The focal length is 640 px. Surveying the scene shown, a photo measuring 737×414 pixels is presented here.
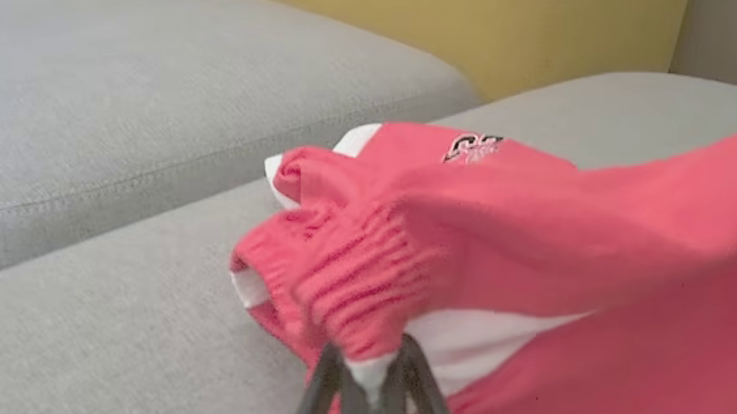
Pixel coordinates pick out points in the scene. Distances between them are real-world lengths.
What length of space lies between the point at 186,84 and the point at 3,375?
419mm

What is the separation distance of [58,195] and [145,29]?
33.7cm

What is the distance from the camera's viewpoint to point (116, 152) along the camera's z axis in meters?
0.524

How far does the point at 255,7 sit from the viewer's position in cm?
92.5

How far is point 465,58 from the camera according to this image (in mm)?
814

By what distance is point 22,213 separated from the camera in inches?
18.64

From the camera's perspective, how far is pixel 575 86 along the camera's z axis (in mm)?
617

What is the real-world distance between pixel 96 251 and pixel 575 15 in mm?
602

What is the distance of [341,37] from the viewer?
78.8 centimetres

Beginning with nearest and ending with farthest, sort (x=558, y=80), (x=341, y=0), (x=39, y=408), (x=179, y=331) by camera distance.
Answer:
(x=39, y=408)
(x=179, y=331)
(x=558, y=80)
(x=341, y=0)

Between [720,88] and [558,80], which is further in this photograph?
[558,80]

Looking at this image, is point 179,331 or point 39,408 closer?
point 39,408

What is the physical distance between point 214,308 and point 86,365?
56 millimetres

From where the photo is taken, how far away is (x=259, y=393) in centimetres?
22.3

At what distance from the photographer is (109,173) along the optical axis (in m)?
0.509

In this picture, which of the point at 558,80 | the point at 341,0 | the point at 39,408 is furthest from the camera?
the point at 341,0

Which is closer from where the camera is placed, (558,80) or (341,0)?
(558,80)

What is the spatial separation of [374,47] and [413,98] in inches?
4.25

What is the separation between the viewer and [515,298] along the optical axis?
127 mm

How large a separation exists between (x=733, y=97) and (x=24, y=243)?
23.58 inches

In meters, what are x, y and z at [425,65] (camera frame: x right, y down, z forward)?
(0.064, -0.155, 0.746)

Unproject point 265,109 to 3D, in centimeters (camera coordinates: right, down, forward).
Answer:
(-9.3, -8.7, 60.3)

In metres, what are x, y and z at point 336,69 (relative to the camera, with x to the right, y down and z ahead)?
(-0.033, -0.137, 0.679)
